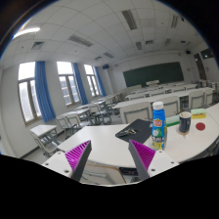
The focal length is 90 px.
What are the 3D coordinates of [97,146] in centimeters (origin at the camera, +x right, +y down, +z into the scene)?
(-7.5, 22.6, 48.5)

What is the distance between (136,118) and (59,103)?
305.1 cm

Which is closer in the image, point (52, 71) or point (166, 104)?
point (166, 104)

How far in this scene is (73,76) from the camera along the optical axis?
3.903 meters

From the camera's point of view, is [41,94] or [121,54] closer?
[41,94]

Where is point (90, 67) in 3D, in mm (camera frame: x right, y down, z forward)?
(-1339, -2874, 5382)

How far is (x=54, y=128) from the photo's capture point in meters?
1.146

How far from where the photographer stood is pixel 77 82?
3.922 meters

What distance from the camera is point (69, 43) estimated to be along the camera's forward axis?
2.090 meters

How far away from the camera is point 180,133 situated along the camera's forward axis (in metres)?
0.324

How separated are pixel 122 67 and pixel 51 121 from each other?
5.981m

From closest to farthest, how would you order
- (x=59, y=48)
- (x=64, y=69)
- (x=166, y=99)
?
(x=166, y=99), (x=59, y=48), (x=64, y=69)

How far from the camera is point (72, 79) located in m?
3.894

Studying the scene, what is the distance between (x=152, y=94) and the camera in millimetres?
2049

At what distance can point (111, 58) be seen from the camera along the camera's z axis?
497.1 centimetres

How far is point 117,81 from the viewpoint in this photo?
652.9 cm

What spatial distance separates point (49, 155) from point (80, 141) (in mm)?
1669

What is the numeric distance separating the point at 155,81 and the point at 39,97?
546.8cm

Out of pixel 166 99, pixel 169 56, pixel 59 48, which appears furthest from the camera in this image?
pixel 169 56

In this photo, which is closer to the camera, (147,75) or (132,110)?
(132,110)

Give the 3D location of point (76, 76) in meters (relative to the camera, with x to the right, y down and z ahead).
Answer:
(-1.662, -1.638, 3.885)

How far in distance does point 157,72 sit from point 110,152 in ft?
22.144

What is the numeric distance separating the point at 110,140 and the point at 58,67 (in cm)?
403.7
